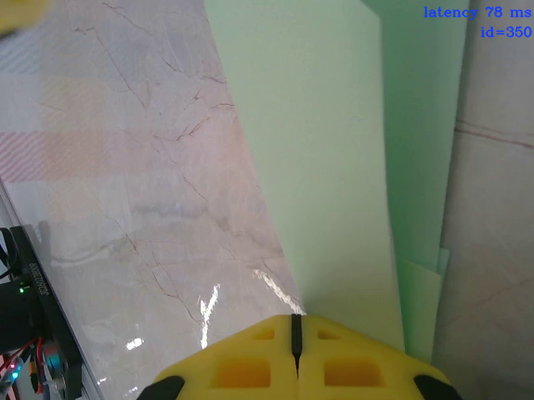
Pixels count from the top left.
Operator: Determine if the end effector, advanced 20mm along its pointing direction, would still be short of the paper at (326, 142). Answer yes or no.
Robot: no
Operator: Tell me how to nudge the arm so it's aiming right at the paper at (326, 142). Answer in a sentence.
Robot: That's 6mm right and 49mm up.
